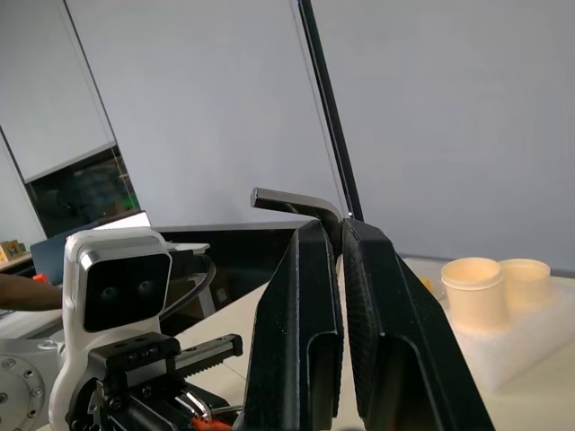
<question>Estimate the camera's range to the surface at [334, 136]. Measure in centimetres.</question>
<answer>Around 89.8 centimetres</answer>
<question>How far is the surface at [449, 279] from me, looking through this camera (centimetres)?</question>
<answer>Around 35.2 centimetres</answer>
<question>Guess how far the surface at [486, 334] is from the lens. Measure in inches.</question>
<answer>Around 13.6 inches</answer>
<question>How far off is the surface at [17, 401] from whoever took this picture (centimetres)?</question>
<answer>Around 19.9 centimetres</answer>
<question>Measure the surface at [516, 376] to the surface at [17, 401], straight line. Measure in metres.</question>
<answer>Around 0.398 metres</answer>
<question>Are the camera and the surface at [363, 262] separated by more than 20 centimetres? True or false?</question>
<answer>False</answer>
